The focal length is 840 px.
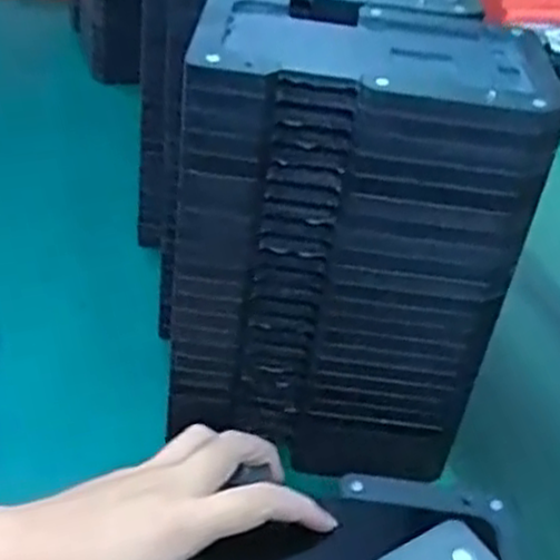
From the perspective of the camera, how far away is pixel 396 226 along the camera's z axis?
0.44m

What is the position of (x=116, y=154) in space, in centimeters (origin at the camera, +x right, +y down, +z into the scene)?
(-21.8, -16.8, 112.1)

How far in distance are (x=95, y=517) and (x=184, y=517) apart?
4.4 centimetres

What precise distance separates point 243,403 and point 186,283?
0.367 ft

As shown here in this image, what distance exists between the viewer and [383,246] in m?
0.45

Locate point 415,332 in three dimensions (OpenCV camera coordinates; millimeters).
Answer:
(80, 31, 488)

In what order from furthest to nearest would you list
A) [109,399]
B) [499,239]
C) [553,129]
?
1. [109,399]
2. [499,239]
3. [553,129]

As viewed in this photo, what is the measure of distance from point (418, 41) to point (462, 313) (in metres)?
0.16

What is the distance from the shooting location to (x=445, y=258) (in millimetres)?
455

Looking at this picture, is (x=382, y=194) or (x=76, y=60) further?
(x=76, y=60)

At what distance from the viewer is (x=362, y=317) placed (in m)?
0.48

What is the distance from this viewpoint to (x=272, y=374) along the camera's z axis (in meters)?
0.54

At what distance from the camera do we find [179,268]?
0.47 m

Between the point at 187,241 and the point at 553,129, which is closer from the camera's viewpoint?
the point at 553,129

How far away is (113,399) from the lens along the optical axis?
1296 mm

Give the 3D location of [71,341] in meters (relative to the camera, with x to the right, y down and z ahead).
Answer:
(-0.305, 0.089, 1.246)

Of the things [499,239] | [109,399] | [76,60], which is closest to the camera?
[499,239]

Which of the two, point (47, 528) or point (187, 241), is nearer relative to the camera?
point (47, 528)

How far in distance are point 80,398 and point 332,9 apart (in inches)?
37.08

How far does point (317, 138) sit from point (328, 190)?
0.099 ft

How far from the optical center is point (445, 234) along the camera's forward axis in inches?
17.55

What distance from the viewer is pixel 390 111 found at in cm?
39.8

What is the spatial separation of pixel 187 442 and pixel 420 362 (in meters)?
0.14
